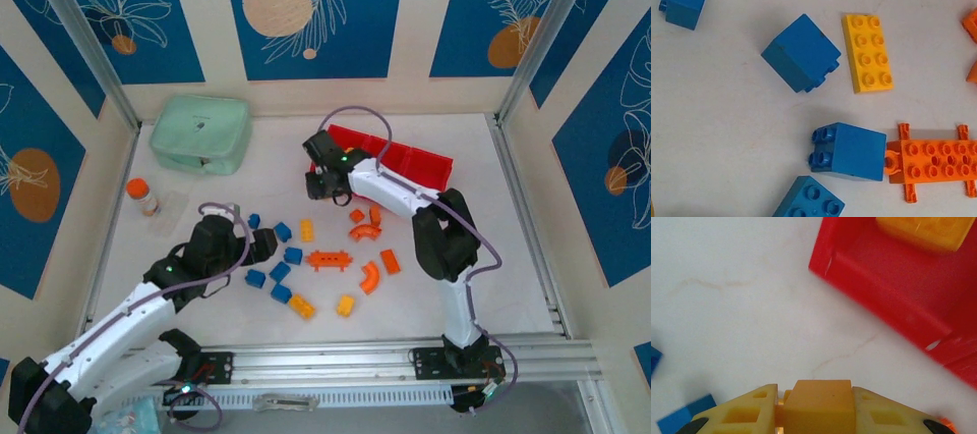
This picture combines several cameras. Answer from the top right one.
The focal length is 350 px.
Compared with the jaws, the orange bricks at <944, 163> is off to the right.
The gripper's remaining advance to be level with the orange bricks at <944, 163> is 14.2 cm.
The sideways correction needed to align the end effector with the blue bricks at <800, 51> is 1.5 cm to the left.
Along the tool axis, the blue bricks at <800, 51> sits beyond the tool tip by 14.2 cm.
